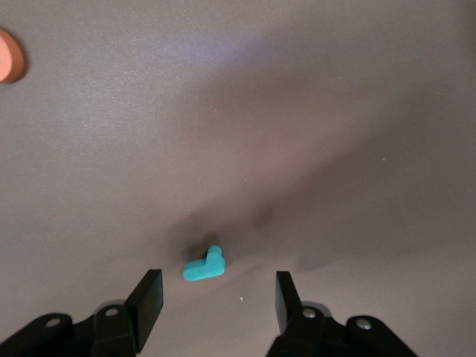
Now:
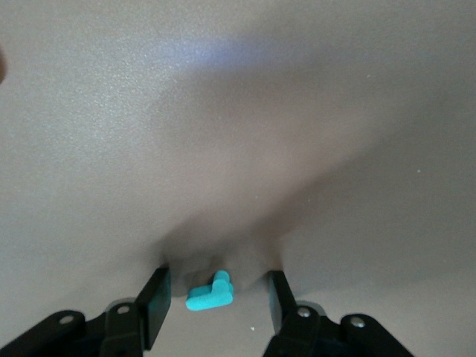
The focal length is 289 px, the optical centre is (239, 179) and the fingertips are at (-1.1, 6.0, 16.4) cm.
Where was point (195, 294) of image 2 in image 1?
[191, 266]
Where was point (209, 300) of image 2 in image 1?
[203, 271]
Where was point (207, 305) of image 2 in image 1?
[202, 276]
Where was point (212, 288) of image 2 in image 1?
[206, 261]
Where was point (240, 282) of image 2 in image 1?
[231, 255]
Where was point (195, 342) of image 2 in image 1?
[190, 311]
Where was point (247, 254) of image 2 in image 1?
[237, 231]
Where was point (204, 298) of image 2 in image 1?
[199, 270]
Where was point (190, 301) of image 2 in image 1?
[187, 272]
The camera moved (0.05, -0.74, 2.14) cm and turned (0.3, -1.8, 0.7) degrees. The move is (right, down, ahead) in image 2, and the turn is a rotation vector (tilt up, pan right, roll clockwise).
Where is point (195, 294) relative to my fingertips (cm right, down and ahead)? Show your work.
In image 1: (191, 266)
Lens distortion: small
Without the rotation = (191, 266) rotated by (-0.3, 1.8, -0.7) degrees = (201, 268)
Parallax in y = 268 - 294 = -26 px
Pixels from centre = 268 - 179 = 89 px
Depth = (focal length * move down - pixels from centre * move ahead) / parallax = (289 * (-0.74) - 89 * 2.14) / (-26) = (-213.86 - 190.46) / (-26) = -404.32 / (-26) = 15.6 cm
Right of the camera = (x - centre x) * depth / focal length = (195 - 239) * 15.6 / 289 = -2.4 cm
Down from the camera = (y - centre y) * depth / focal length = (294 - 179) * 15.6 / 289 = 6.2 cm
Offset = (right, down, depth) - fingertips = (-2.4, 6.2, 15.6) - (-1.1, 6.0, 16.4) = (-1.3, 0.2, -0.8) cm
If I closed now, would that point be between the fingertips? yes
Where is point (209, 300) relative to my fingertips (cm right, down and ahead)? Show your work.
In image 1: (203, 271)
Lens distortion: small
Without the rotation = (203, 271) rotated by (-0.3, 1.8, -0.7) degrees = (213, 273)
Parallax in y = 273 - 300 = -27 px
Pixels from centre = 273 - 179 = 94 px
Depth = (focal length * move down - pixels from centre * move ahead) / parallax = (289 * (-0.74) - 94 * 2.14) / (-27) = (-213.86 - 201.16) / (-27) = -415.02 / (-27) = 15.4 cm
Right of the camera = (x - centre x) * depth / focal length = (209 - 239) * 15.4 / 289 = -1.6 cm
Down from the camera = (y - centre y) * depth / focal length = (300 - 179) * 15.4 / 289 = 6.4 cm
Offset = (right, down, depth) - fingertips = (-1.6, 6.4, 15.4) - (-1.1, 6.0, 16.4) = (-0.5, 0.4, -1.0) cm
If I closed now, would that point be between the fingertips? yes
